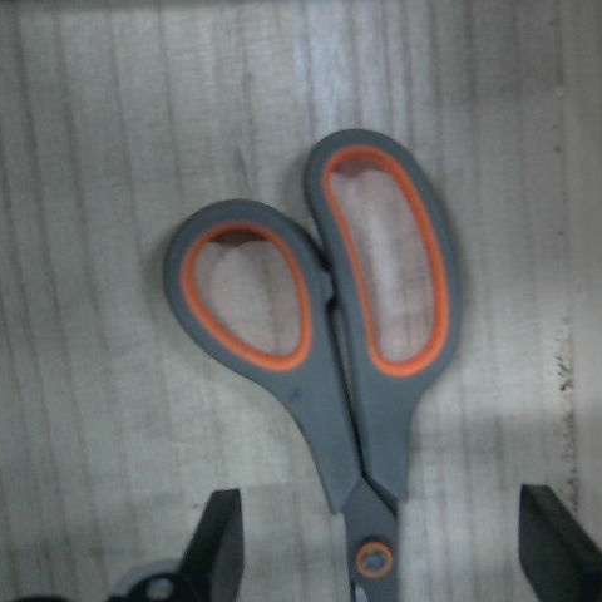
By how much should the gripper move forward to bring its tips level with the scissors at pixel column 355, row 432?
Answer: 0.9 cm
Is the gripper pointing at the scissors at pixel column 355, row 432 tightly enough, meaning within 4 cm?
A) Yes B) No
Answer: A
